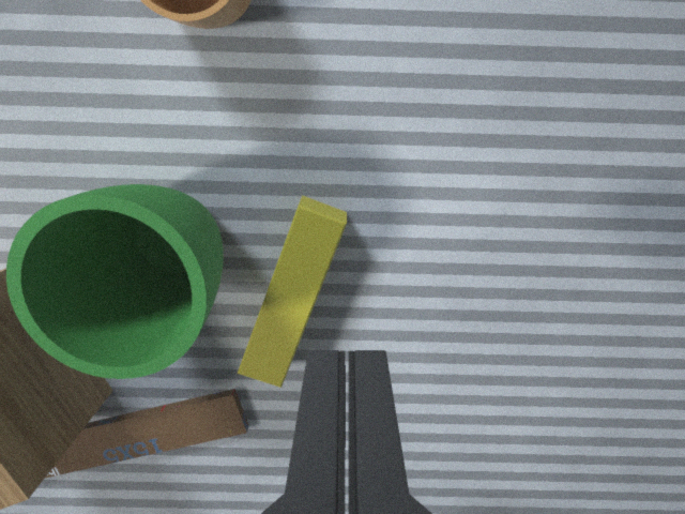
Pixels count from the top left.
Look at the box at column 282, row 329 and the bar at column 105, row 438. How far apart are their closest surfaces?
Approximately 2cm.
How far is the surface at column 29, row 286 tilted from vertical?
Approximately 1 degree.
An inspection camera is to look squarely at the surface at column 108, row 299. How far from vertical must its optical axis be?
Approximately 81 degrees.
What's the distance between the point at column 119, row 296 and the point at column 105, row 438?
Approximately 9cm.
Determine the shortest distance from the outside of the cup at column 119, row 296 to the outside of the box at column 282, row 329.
Approximately 2cm.
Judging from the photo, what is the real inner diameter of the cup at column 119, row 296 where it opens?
Approximately 5cm.
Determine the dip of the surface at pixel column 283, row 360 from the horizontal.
Approximately 1 degree.
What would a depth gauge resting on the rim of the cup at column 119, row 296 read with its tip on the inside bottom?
Approximately 6cm.
